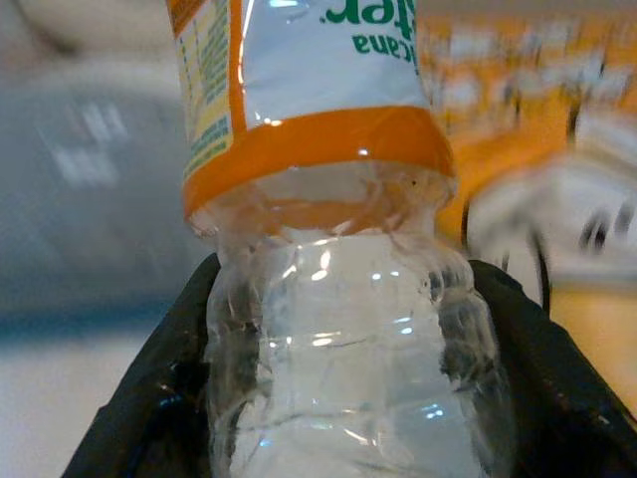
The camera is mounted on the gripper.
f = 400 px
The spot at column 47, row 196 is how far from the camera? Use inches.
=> around 8.7 inches
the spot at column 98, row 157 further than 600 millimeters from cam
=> no
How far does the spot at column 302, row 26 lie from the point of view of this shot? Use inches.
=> around 2.6 inches
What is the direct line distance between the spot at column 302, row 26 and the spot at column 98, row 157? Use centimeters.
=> around 21.3 centimeters
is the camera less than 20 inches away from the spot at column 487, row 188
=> yes
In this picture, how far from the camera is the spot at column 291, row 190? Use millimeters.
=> around 64 millimeters
